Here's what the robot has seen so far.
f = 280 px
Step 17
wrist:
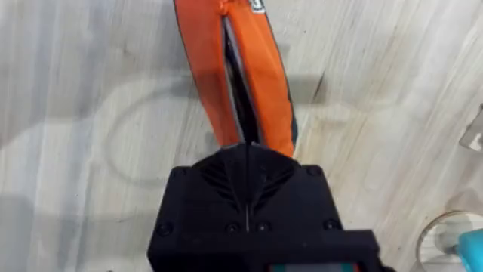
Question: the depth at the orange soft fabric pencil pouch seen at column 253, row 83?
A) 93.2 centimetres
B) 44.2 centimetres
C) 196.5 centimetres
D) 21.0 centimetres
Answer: D

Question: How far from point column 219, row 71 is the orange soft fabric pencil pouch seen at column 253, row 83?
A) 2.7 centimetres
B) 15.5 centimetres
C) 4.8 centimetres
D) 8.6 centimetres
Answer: A

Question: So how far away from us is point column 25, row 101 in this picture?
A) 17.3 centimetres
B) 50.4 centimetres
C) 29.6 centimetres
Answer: C

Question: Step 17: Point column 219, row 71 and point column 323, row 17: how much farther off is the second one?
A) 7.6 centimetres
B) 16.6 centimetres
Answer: A

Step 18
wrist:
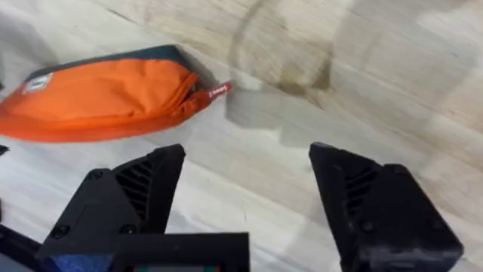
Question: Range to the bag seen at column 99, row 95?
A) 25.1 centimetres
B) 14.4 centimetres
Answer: A

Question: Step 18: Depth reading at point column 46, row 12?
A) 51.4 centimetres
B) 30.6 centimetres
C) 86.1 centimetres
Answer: B

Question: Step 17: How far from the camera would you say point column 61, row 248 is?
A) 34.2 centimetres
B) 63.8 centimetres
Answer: A

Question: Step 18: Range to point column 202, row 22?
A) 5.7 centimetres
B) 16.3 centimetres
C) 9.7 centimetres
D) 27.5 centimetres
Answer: D

